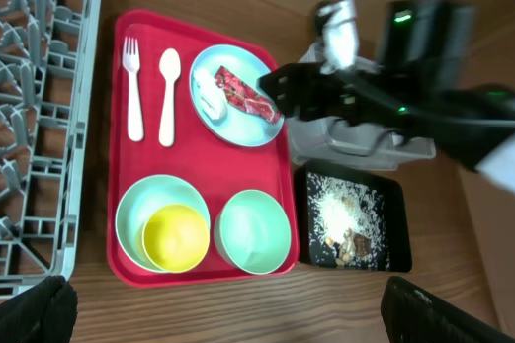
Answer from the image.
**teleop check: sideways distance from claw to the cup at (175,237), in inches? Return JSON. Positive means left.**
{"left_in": 2.3}

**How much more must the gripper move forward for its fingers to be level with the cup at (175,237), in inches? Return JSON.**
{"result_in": 8.7}

